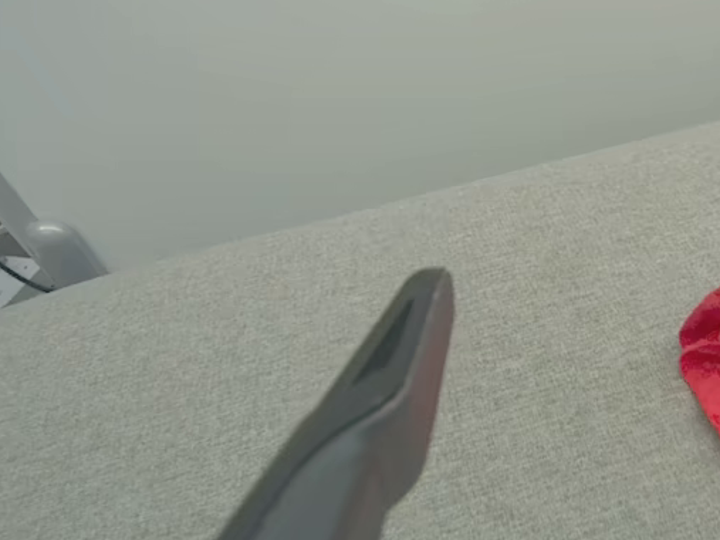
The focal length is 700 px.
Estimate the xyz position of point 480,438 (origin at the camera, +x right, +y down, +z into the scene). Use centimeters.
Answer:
(4.5, 6.4, 26.2)

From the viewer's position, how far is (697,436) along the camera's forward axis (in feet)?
0.764

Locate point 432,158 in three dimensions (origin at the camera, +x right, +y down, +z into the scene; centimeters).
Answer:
(6.3, -9.8, 61.4)

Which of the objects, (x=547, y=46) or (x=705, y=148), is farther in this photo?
(x=547, y=46)

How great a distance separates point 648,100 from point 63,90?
0.462 metres

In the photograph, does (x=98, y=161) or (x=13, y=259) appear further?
(x=13, y=259)

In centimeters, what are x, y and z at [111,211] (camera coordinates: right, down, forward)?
(-20.4, -5.2, 66.7)

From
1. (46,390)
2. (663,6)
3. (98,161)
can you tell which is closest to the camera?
(46,390)

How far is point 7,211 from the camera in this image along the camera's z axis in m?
0.668

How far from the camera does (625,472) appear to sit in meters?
0.234

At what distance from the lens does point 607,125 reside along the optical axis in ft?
1.914

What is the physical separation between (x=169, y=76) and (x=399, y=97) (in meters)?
0.170

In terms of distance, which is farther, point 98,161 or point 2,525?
point 98,161

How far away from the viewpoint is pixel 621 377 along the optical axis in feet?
0.854

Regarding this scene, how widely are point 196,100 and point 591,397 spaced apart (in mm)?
429

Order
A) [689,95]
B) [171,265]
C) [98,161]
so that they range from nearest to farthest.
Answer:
[171,265] → [689,95] → [98,161]

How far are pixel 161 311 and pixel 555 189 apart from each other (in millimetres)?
208

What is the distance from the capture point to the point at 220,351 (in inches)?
13.42

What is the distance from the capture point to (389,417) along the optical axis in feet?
0.265

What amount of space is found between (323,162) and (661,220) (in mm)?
359

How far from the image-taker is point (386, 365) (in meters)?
0.088

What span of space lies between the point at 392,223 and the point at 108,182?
34.4cm

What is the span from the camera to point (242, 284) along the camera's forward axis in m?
0.377
